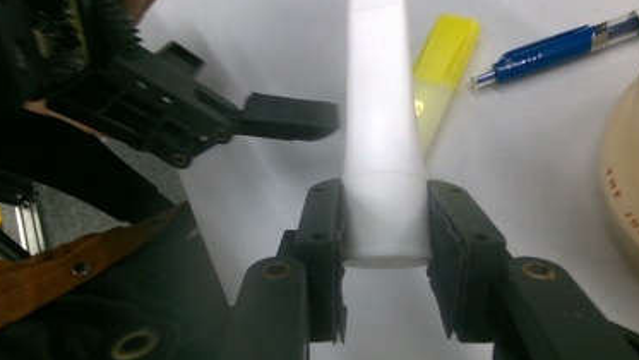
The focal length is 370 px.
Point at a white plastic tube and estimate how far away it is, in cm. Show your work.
Location: (384, 175)
Opposite edges: (347, 125), (415, 123)
Apparent size = sqrt((415 - 347)^2 + (125 - 123)^2) = 68 px
Physical size: about 1.6 cm
Depth = focal length * physical size / apparent size = 370 * 1.6 / 68 = 8.7 cm
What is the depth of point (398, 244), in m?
0.08
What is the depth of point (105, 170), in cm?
39.7
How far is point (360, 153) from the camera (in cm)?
8.6
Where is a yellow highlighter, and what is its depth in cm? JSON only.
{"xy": [441, 64], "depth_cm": 18.1}
